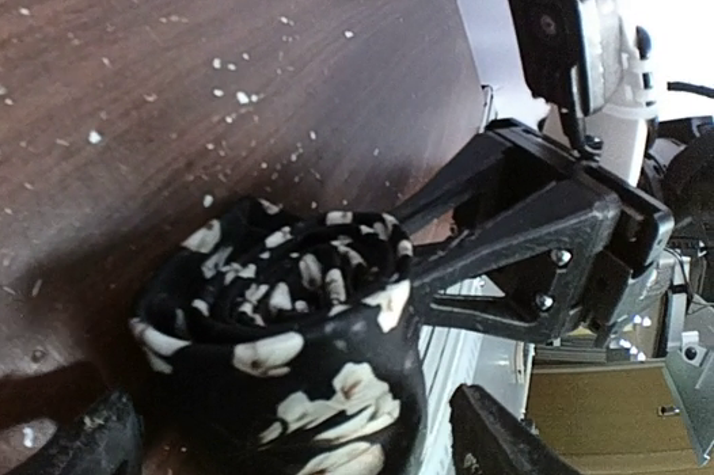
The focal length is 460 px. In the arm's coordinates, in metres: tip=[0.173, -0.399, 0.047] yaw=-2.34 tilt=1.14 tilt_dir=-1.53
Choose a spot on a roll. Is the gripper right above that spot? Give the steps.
Roll: at (280, 335)
Going straight down, the gripper lands at: (296, 411)
Offset right in the picture ≈ -0.019 m
Offset up in the picture ≈ 0.019 m
Picture right, in the arm's axes = (cos(yaw), sin(yaw)) = (cos(-2.34), sin(-2.34)) = (-0.696, -0.718)
Picture up, in the arm's axes = (-sin(yaw), cos(yaw)) = (0.718, -0.696)
Move = offset right × picture right + offset up × picture up = -0.019 × (-0.696, -0.718) + 0.019 × (0.718, -0.696) = (0.027, 0.000) m
New position = tip + move = (0.173, -0.399) + (0.027, 0.000) = (0.200, -0.399) m
Length of the move = √(0.027² + 0.000²) = 0.027 m
Lined up (within 0.02 m)? 0.027 ≥ 0.02, so no
